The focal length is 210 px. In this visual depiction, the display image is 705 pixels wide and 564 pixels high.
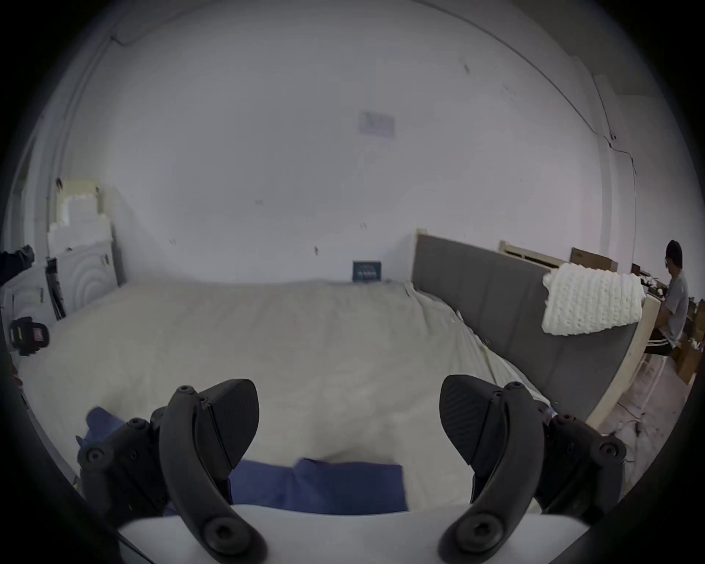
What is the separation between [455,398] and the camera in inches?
3.32

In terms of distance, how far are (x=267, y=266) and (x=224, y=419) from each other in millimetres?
1215

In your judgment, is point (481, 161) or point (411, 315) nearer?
point (411, 315)

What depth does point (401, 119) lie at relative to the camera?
1.019 m

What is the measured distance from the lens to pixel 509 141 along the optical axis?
112.2cm

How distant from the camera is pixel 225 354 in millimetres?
510

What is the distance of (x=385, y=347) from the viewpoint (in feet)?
1.970

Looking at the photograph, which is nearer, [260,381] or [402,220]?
[260,381]

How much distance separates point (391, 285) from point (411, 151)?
84.4 centimetres

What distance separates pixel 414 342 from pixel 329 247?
783mm

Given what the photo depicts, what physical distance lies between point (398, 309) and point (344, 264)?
52.8cm

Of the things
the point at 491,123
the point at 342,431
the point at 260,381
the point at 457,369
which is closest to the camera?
the point at 342,431

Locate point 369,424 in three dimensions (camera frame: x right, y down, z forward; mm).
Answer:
(33, 284, 357)

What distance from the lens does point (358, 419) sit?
14.50 inches

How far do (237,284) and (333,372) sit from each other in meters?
0.956

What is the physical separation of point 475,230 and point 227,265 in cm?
169.2

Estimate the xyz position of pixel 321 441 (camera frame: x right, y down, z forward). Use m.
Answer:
(-0.059, 0.297, 0.314)

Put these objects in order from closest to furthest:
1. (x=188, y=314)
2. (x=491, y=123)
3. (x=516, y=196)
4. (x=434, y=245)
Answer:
(x=188, y=314), (x=434, y=245), (x=491, y=123), (x=516, y=196)

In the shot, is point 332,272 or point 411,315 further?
point 332,272

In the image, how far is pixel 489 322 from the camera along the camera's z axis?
574 mm

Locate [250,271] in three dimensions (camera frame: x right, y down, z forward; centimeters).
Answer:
(-61.9, -6.9, 116.8)

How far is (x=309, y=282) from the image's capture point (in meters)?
1.195

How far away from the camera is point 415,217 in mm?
1227
